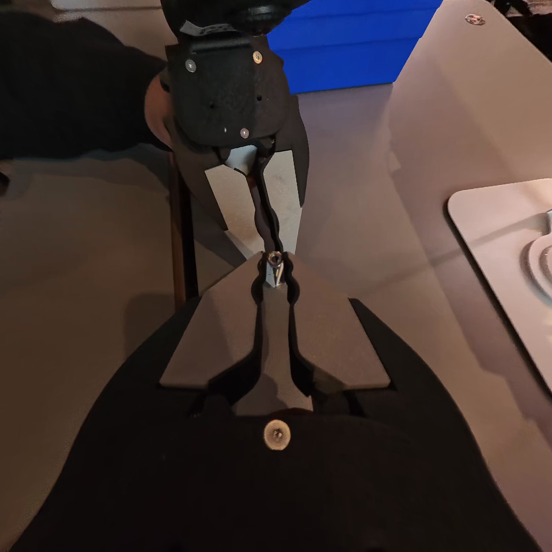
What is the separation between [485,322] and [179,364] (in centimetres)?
25.9

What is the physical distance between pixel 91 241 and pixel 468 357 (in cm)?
35.3

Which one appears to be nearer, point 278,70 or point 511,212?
point 278,70

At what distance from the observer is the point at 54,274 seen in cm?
20.5

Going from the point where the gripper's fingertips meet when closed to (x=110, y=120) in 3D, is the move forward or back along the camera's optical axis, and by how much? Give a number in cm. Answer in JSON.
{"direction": "forward", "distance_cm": 4.1}

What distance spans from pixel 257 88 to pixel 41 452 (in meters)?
0.280

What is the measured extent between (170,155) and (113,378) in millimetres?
270

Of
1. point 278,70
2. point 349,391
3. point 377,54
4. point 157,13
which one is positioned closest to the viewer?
point 349,391

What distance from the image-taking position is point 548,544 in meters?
0.154

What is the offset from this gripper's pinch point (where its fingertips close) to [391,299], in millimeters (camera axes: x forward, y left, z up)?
(60, -106, -36)

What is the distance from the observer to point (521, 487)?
0.165 metres

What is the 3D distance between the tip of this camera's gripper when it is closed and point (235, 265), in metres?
0.075

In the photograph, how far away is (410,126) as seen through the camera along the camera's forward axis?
300 mm

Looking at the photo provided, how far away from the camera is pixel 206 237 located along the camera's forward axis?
22.6 centimetres

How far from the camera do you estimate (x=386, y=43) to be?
27.9cm

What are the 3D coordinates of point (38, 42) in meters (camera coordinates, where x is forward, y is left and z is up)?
(0.168, 0.172, 0.169)

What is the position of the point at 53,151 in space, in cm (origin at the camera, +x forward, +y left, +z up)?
(21.7, 20.9, 11.7)

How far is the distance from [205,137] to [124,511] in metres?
0.162

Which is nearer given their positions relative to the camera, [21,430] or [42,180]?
[21,430]

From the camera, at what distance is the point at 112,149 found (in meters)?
0.228

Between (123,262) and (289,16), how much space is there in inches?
11.48

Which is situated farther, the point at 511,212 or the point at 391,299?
the point at 511,212

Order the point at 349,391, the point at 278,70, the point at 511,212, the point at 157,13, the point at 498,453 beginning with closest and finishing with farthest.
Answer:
the point at 349,391 → the point at 278,70 → the point at 498,453 → the point at 511,212 → the point at 157,13

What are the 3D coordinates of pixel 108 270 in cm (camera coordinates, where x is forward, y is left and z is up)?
(20.9, 15.1, 0.5)

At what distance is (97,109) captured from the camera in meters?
0.186

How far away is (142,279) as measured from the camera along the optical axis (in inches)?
8.17

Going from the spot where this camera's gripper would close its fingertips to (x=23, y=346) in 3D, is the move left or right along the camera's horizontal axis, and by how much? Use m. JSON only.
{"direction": "left", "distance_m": 0.198}
